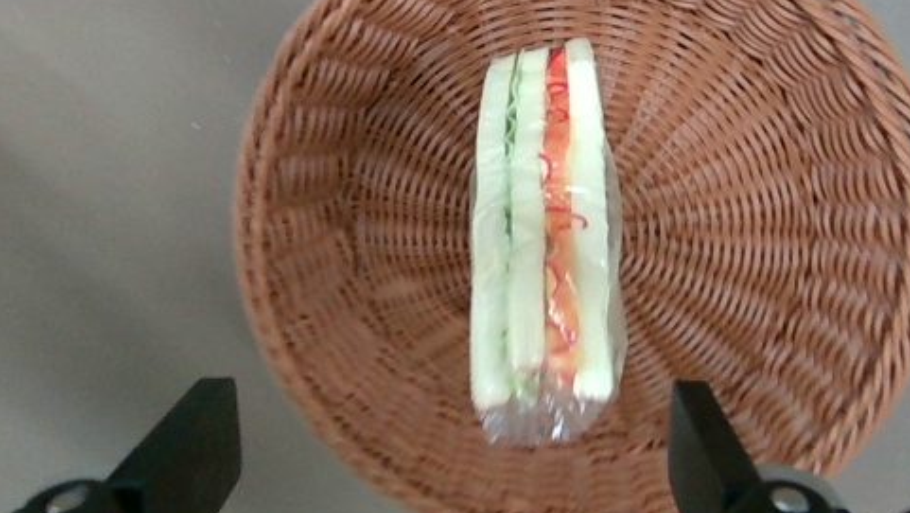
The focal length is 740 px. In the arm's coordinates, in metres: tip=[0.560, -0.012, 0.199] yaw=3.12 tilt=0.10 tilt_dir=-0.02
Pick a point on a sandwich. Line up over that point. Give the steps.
Sandwich: at (547, 241)
Where the gripper would land: (505, 258)
Offset right in the image ≈ 0.015 m
Offset up in the image ≈ 0.006 m
Image right, in the arm's axes = (cos(yaw), sin(yaw)) = (cos(3.12), sin(3.12)) = (-1.000, 0.022)
Image up, in the arm's axes = (-sin(yaw), cos(yaw)) = (-0.022, -1.000)
Move = offset right × image right + offset up × image up = 0.015 × (-1.000, 0.022) + 0.006 × (-0.022, -1.000) = (-0.015, -0.006) m
New position = tip + move = (0.560, -0.012) + (-0.015, -0.006) = (0.545, -0.018) m
Distance to move = √((-0.015)² + (-0.006)²) = 0.016 m
Lined up already (within 0.02 m)? 0.016 < 0.02, so yes
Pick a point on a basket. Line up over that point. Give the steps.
Basket: at (812, 165)
Where the gripper would land: (505, 258)
Offset right in the image ≈ 0.131 m
Offset up in the image ≈ 0.018 m
Image right, in the arm's axes = (cos(yaw), sin(yaw)) = (cos(3.12), sin(3.12)) = (-1.000, 0.022)
Image up, in the arm's axes = (-sin(yaw), cos(yaw)) = (-0.022, -1.000)
Move = offset right × image right + offset up × image up = 0.131 × (-1.000, 0.022) + 0.018 × (-0.022, -1.000) = (-0.131, -0.015) m
New position = tip + move = (0.560, -0.012) + (-0.131, -0.015) = (0.429, -0.027) m
Distance to move = √((-0.131)² + (-0.015)²) = 0.132 m
Lined up already (within 0.02 m)? 0.132 ≥ 0.02, so no
